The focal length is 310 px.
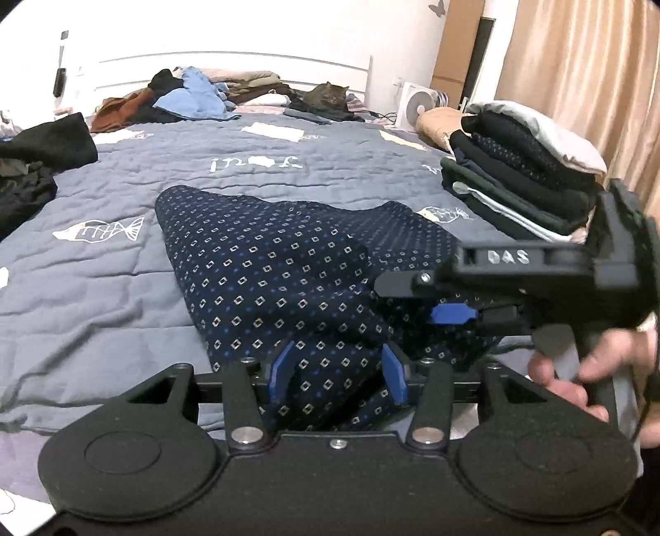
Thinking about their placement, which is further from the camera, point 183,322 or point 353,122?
point 353,122

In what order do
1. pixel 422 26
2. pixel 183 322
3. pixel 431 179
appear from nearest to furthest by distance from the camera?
1. pixel 183 322
2. pixel 431 179
3. pixel 422 26

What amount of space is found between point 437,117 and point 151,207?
177.1cm

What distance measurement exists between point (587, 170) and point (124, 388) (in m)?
0.79

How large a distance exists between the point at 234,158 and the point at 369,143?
1.808 ft

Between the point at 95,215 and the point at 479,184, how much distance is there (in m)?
0.71

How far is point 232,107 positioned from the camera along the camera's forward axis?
123.4 cm

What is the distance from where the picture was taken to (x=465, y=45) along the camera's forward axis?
1.56 meters

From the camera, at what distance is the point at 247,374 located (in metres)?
0.10

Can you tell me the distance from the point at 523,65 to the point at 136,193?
1956 mm

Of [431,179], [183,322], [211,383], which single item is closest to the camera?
[211,383]

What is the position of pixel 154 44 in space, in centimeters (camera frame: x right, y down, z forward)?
(-107.2, -131.9, 117.6)

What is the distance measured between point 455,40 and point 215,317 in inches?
92.91

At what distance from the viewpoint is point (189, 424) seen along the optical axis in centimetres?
6.1

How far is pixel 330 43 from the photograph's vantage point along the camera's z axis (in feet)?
5.21

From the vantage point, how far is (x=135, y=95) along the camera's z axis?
87.6 cm

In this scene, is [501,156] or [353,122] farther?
[353,122]

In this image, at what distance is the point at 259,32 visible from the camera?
4.576 ft

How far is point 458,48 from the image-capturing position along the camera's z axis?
1.61m

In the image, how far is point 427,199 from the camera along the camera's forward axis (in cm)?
60.8

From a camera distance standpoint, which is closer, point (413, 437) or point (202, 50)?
point (413, 437)

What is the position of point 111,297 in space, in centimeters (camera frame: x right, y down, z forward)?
(-21.4, 2.5, 23.4)

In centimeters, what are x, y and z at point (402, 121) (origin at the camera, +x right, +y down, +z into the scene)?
(41.6, -98.0, 181.2)
